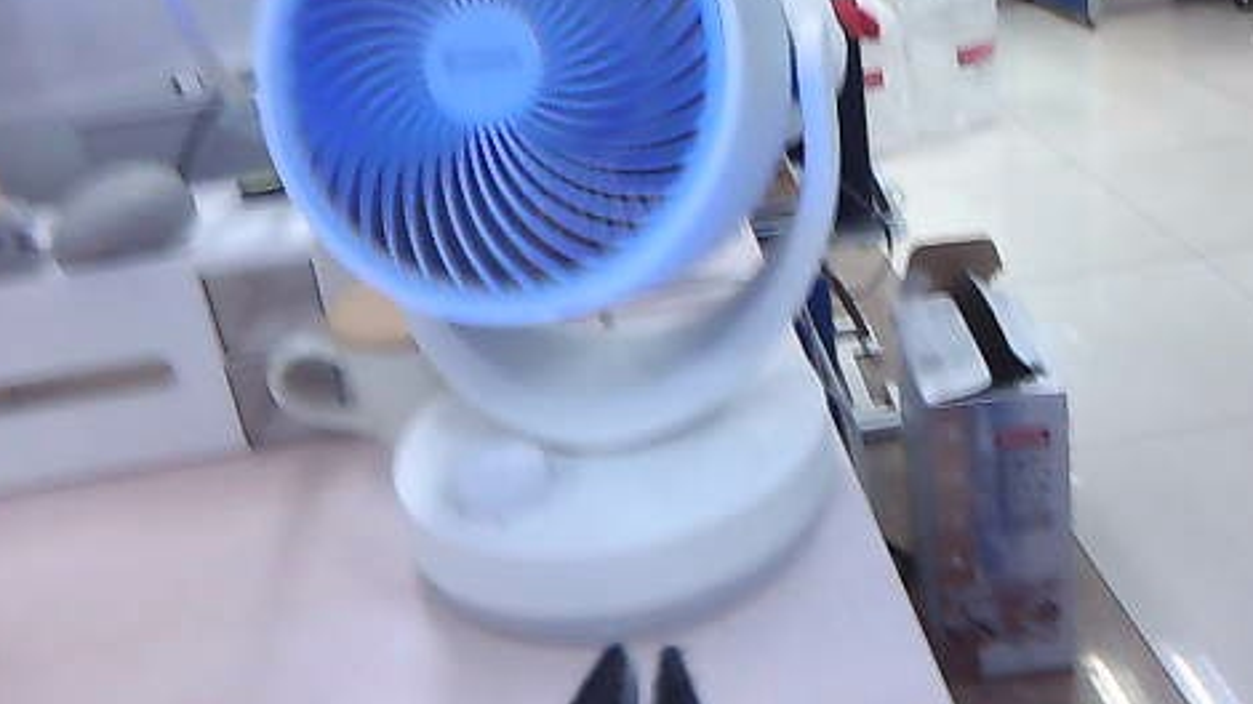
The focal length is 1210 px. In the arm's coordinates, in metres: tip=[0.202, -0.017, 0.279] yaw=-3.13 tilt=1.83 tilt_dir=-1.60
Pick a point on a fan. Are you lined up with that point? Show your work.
Fan: pixel (537, 169)
Spot straight below the gripper: below the picture
Gap right in the picture: about -0.084 m
Gap up in the picture: about 0.356 m
Picture right, in the arm's axes = (cos(yaw), sin(yaw)) = (cos(-3.13), sin(-3.13)) = (-1.000, -0.012)
Picture up, in the arm's axes = (-sin(yaw), cos(yaw)) = (0.012, -1.000)
Move = gap right * picture right + gap up * picture up = -0.084 * (-1.000, -0.012) + 0.356 * (0.012, -1.000) = (0.088, -0.355) m
Target = tip + move = (0.202, -0.017) + (0.088, -0.355) = (0.290, -0.372) m
Length of the move = sqrt(0.088^2 + (-0.355)^2) = 0.366 m
Lined up (within 0.02 m)? 0.366 >= 0.02, so no
